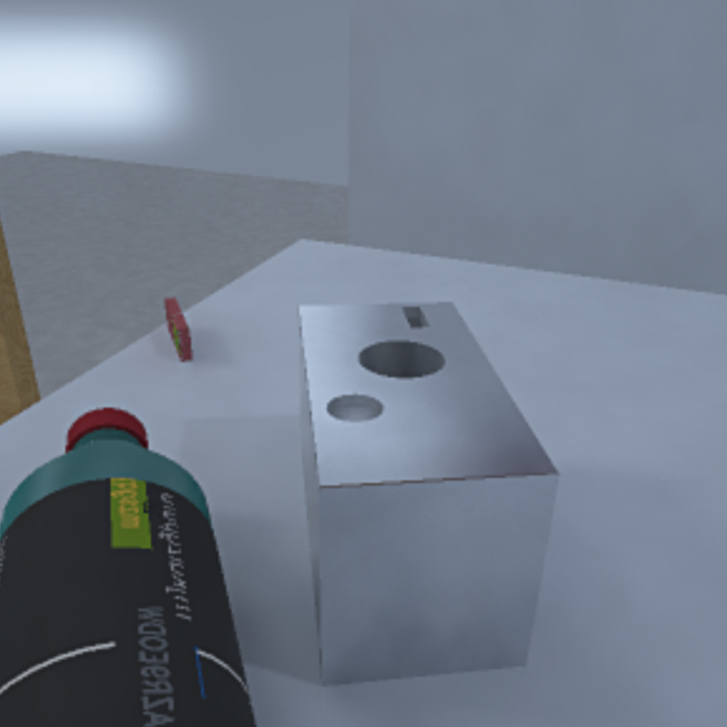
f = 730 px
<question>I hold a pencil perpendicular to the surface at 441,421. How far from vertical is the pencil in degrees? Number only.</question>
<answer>0</answer>
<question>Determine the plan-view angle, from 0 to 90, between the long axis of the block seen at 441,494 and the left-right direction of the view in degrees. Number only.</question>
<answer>83</answer>
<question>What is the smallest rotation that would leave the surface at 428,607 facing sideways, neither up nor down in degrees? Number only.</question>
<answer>0</answer>
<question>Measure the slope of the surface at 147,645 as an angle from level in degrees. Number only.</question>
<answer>20</answer>
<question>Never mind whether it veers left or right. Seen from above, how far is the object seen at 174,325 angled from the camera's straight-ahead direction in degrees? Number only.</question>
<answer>21</answer>
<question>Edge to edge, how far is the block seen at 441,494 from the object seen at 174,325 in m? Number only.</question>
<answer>0.12</answer>
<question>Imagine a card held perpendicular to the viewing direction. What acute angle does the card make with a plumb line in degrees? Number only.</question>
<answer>26</answer>
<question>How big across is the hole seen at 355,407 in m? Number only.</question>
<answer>0.02</answer>
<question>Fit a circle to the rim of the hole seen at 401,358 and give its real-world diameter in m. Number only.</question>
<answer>0.03</answer>
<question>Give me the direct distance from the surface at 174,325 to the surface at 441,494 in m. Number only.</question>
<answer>0.27</answer>
